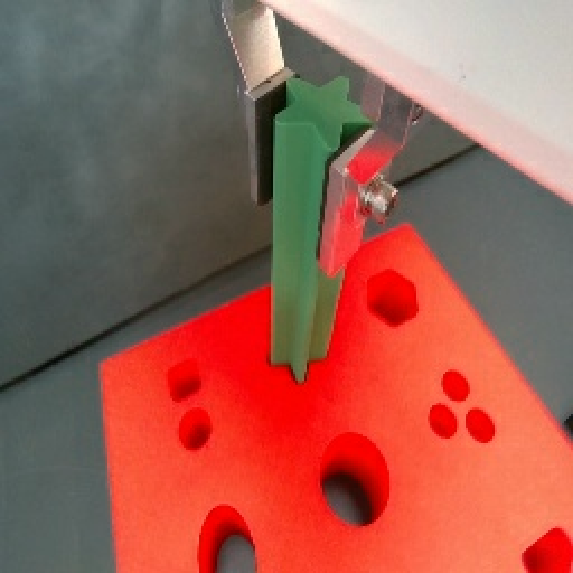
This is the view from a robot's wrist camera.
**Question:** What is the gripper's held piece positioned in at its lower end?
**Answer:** A hole in the red board

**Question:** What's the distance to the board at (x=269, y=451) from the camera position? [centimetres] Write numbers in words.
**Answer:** Nineteen centimetres

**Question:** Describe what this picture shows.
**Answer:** A gripper holds a green star-shaped peg upright at a hole in a red board that has several other holes of different shapes.

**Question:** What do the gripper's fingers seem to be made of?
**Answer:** They seem to be made of metal.

